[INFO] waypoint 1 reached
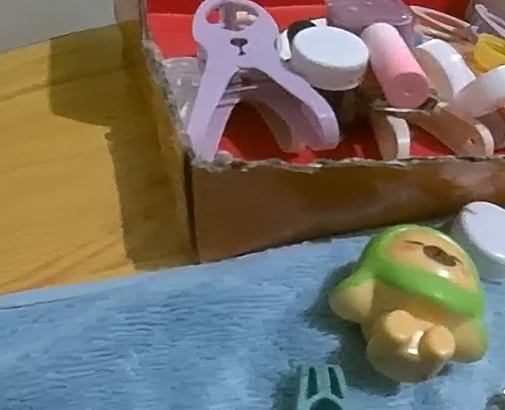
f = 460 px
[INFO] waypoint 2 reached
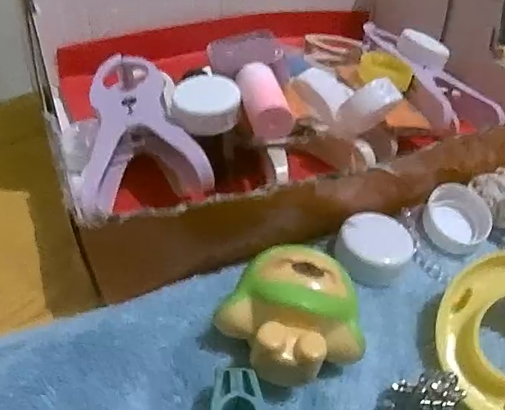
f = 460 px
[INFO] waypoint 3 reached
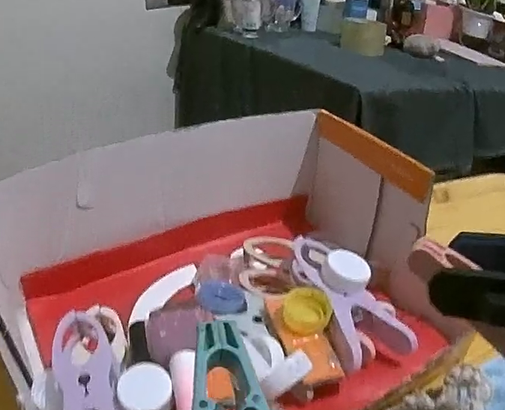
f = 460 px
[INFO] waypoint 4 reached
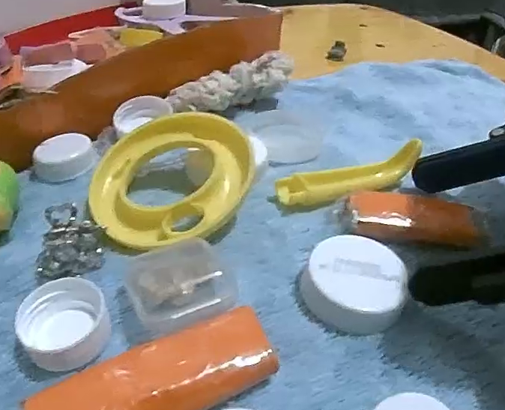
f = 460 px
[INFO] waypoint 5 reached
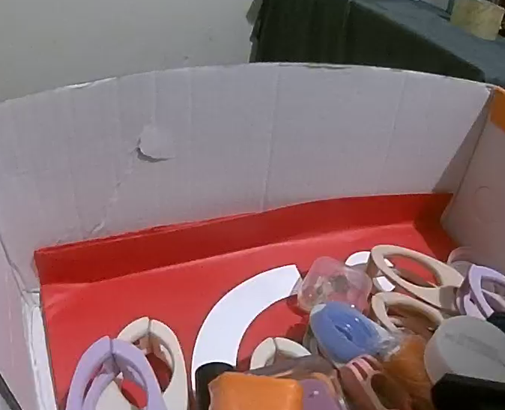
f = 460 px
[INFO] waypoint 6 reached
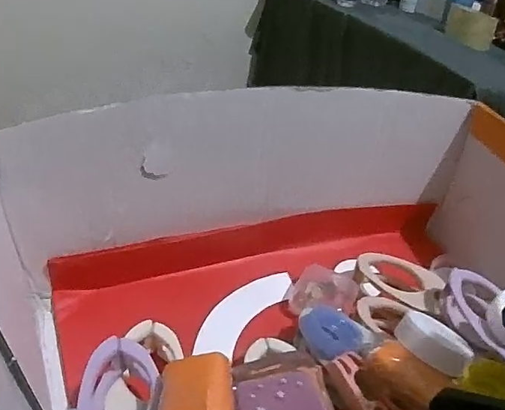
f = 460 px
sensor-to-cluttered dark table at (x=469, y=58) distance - 27 inches
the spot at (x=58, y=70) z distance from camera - 39 inches
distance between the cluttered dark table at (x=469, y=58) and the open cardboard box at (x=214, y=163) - 25 inches
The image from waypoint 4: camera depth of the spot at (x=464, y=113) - 12 inches
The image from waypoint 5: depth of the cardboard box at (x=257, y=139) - 9 inches
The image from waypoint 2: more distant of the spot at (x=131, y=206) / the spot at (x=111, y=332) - The spot at (x=131, y=206)
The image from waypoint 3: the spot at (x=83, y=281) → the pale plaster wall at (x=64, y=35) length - 36 inches
